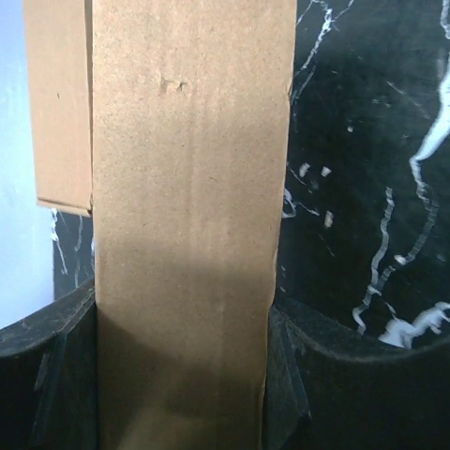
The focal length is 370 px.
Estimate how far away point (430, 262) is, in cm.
15.3
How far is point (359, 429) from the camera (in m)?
0.052
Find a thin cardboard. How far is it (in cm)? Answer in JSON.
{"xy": [193, 74], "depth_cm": 9.0}
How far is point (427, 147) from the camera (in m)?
0.148
